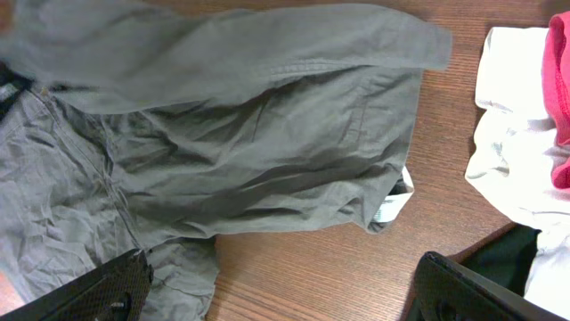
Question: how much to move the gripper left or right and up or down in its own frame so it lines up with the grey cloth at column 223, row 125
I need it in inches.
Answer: left: 2.6, down: 0.9

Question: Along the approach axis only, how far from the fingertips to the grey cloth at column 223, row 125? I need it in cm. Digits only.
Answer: 22.4

